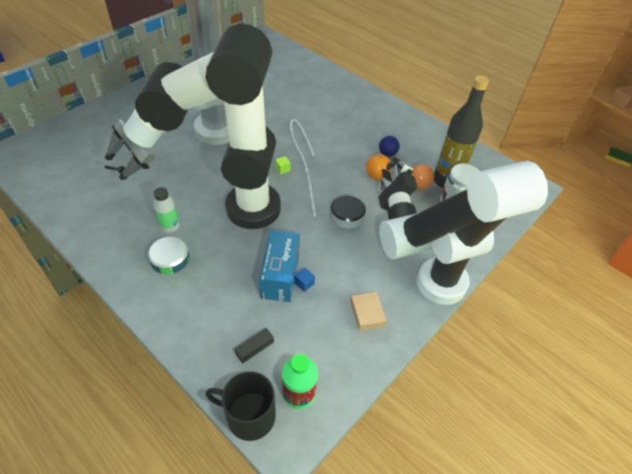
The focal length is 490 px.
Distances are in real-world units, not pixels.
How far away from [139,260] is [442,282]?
0.663 meters

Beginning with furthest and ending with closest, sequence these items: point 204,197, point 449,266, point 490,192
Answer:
1. point 204,197
2. point 449,266
3. point 490,192

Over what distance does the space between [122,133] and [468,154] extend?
2.663 feet

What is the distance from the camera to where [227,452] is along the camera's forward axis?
1.479 metres

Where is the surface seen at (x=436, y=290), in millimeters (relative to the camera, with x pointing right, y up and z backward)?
(254, -113, -1029)

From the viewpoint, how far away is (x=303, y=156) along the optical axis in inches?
52.46

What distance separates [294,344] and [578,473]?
3.640 ft

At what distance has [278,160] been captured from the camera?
50.14 inches

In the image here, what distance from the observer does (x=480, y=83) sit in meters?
1.058

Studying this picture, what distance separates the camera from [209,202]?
1207 millimetres

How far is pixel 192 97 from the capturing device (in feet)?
3.163

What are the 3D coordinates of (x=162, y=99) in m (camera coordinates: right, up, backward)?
(-0.314, 0.280, -0.996)

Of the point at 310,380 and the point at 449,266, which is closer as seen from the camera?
the point at 310,380

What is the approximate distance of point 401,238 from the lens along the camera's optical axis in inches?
38.85

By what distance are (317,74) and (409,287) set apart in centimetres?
84.6

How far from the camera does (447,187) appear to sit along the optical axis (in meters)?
1.167

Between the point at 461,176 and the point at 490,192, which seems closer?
the point at 490,192

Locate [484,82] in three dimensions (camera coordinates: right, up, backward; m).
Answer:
(0.367, 0.336, -1.060)

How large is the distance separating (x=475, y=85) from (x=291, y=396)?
75.8cm

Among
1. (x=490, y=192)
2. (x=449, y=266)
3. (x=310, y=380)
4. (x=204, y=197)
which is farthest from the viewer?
(x=204, y=197)

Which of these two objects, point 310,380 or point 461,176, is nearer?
point 310,380

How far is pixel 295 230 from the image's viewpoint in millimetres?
1163

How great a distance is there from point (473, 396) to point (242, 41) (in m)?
1.337
